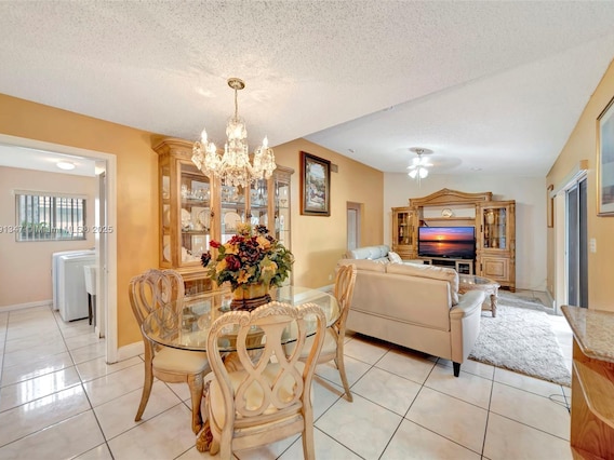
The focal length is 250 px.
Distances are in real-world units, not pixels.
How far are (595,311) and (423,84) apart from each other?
1.84 metres

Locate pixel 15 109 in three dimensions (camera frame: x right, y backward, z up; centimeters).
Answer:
(-242, -222, 101)

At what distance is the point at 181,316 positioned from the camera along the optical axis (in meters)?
1.93

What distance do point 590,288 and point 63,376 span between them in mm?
4861

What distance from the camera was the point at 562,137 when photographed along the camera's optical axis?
3.01 m

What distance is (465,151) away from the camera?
3943 millimetres

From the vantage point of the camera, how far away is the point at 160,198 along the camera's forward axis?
117 inches

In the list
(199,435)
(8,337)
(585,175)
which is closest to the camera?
(199,435)

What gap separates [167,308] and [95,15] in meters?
1.90

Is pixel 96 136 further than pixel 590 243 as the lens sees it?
Yes

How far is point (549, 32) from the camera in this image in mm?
1378

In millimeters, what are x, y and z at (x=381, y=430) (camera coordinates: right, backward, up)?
(499, -1641, -1337)

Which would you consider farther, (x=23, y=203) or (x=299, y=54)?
(x=23, y=203)

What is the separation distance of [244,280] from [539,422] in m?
2.25

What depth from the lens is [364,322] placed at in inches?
111

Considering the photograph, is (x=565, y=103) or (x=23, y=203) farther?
(x=23, y=203)

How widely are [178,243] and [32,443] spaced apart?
66.8 inches

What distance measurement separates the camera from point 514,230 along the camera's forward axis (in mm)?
4915

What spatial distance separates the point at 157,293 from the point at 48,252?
4.15 metres

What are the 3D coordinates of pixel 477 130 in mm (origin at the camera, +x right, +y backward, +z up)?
(2180, -3067, 1278)

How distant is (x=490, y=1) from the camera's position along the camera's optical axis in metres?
1.20

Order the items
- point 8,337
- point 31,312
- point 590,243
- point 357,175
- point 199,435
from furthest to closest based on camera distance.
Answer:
point 357,175 → point 31,312 → point 8,337 → point 590,243 → point 199,435

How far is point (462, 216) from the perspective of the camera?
567 cm
